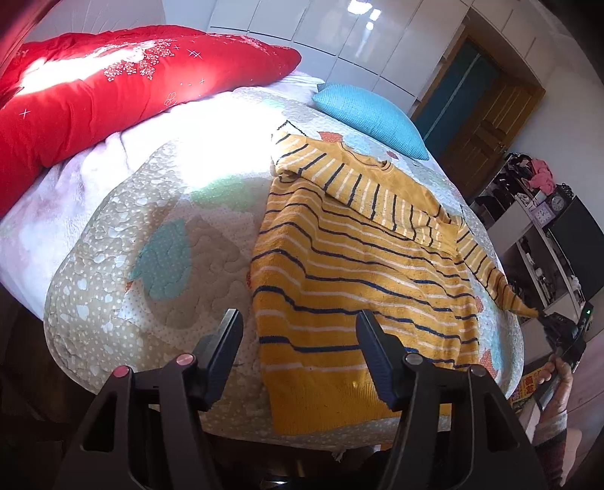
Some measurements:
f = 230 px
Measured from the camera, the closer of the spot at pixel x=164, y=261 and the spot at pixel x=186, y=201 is the spot at pixel x=164, y=261.
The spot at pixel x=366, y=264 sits 28 centimetres from the camera.
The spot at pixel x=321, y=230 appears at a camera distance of 30 centimetres.
